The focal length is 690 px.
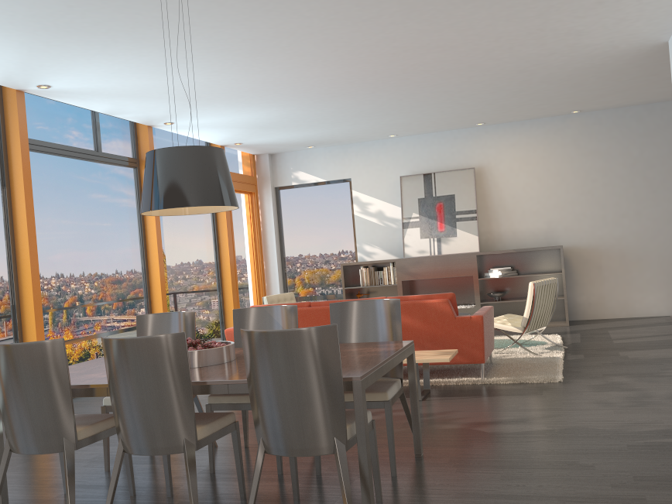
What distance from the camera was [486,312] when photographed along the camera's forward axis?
6461 mm

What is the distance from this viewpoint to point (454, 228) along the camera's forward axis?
1072 cm

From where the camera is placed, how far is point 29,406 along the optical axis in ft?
11.4

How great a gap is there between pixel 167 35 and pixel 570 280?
7.32 m

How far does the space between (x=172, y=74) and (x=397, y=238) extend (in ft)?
18.1

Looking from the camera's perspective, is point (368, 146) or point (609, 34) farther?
point (368, 146)

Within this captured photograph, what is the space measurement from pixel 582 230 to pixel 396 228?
292cm

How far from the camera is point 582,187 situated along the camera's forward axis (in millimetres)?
10393

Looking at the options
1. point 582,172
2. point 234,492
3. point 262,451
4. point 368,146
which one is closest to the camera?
point 262,451

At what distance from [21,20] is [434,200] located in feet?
23.2

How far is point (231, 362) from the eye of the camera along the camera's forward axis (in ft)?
12.9

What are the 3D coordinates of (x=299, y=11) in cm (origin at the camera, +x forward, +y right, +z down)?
(523, -28, -183)

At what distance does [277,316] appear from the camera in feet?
15.4

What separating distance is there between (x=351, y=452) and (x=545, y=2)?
3781 millimetres

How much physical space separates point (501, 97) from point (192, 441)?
22.6 ft

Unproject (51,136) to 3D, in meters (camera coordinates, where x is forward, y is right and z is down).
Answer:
(7.44, -3.05, -1.24)

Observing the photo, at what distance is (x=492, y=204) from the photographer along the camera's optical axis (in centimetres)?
1082

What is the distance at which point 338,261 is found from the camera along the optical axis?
11.7 m

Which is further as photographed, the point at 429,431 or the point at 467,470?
the point at 429,431

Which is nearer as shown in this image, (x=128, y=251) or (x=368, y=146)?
(x=128, y=251)

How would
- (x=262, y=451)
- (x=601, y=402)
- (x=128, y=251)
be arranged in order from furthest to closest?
(x=128, y=251), (x=601, y=402), (x=262, y=451)

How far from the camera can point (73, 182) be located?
771 centimetres

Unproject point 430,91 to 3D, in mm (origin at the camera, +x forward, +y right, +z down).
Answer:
(8204, 1126, -1916)
